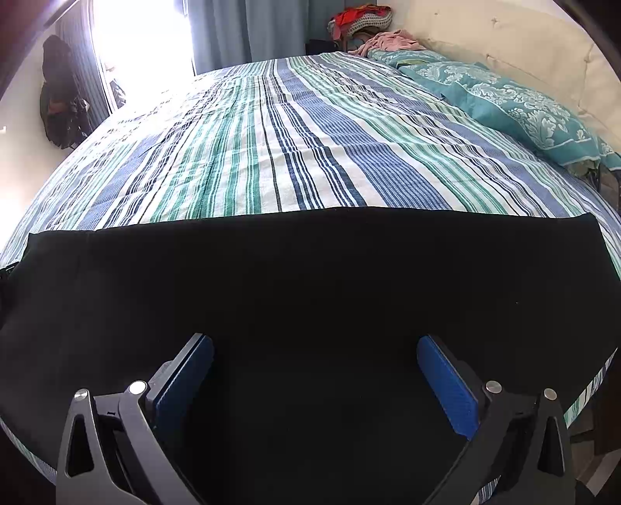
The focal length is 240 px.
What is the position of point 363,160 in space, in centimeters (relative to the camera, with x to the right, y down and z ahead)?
(4.9, -10.3, 21.1)

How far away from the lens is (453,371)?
0.07 meters

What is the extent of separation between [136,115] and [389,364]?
999mm

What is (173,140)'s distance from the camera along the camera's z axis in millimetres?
298

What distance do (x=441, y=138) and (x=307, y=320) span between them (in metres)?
0.31

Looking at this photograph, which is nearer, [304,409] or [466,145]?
[304,409]

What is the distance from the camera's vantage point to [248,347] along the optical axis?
0.359ft

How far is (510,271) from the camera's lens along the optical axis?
0.397 ft

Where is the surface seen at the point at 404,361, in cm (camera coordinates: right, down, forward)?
(4.4, 4.6, 10.4)

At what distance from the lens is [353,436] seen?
0.284 ft

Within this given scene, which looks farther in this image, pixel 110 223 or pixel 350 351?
pixel 110 223

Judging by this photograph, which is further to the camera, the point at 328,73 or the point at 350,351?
the point at 328,73

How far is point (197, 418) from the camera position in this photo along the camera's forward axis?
0.286 feet

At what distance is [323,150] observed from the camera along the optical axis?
0.748 ft

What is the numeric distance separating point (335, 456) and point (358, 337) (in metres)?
0.06

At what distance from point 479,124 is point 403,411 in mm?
499

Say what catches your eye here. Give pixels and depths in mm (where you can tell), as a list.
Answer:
- pants (310,280): 124 mm
- cream headboard (523,51)

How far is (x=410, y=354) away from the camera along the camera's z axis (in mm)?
105
